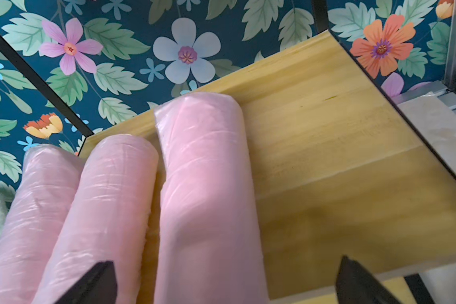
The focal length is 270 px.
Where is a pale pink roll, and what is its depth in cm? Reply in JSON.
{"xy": [106, 221], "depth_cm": 15.0}
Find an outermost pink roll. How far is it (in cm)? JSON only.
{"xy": [212, 169], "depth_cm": 14.7}
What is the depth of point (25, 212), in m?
0.181
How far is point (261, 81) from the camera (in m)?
0.249
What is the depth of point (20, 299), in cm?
14.5
